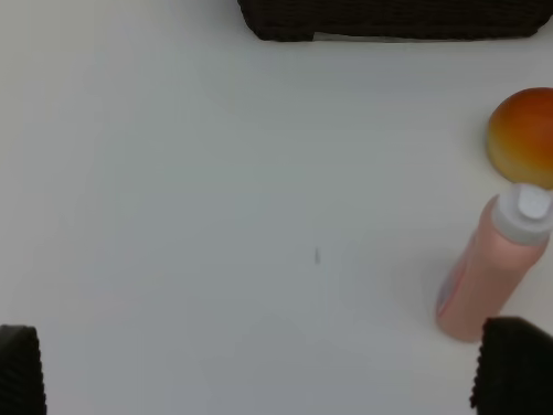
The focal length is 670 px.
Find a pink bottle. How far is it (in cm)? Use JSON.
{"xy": [492, 264], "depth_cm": 31.6}
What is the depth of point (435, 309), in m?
0.401
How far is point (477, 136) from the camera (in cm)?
48.8
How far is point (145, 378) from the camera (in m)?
0.372
